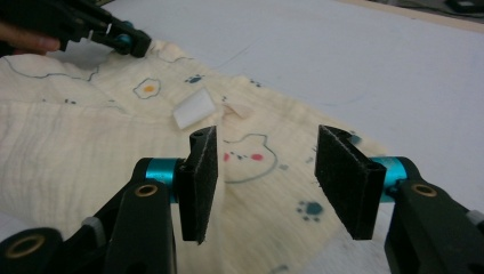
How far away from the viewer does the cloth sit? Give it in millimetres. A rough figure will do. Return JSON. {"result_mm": 176}
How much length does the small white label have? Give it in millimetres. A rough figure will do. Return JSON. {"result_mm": 33}
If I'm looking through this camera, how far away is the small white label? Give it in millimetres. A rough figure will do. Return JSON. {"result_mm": 196}
